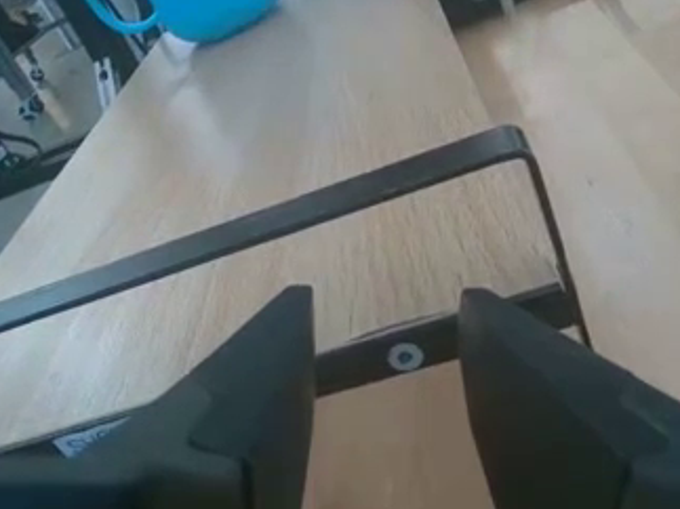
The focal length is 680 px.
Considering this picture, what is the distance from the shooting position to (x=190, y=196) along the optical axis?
0.792 ft

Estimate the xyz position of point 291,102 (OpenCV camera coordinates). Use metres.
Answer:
(-0.020, -0.063, 0.280)

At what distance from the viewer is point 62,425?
166 mm

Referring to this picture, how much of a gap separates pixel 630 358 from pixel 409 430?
102mm

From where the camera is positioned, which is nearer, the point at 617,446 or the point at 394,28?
the point at 617,446

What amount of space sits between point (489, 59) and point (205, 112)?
1.207ft

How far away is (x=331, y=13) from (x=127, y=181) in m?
0.156

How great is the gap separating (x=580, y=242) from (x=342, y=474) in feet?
0.572

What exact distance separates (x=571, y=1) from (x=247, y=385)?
25.65 inches

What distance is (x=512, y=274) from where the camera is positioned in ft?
0.475

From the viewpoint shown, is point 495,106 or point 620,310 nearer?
point 620,310

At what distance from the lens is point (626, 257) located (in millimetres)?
347

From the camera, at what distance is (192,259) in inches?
5.42

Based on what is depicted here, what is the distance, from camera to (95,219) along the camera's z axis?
0.257 m

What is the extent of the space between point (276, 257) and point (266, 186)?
4.5 cm

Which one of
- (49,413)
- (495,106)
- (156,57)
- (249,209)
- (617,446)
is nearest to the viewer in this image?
(617,446)

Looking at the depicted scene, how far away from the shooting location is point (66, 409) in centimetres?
17.0

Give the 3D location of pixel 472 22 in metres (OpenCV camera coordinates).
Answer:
(0.135, -0.237, 0.686)

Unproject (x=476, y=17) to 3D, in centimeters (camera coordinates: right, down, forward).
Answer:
(13.9, -24.1, 68.5)

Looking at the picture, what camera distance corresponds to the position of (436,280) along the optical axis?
0.499 ft

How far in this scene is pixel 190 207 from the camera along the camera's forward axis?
23.5cm

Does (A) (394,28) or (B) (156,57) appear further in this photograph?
(B) (156,57)

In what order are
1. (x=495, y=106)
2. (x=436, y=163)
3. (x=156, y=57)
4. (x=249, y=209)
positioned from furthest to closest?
(x=495, y=106) → (x=156, y=57) → (x=249, y=209) → (x=436, y=163)
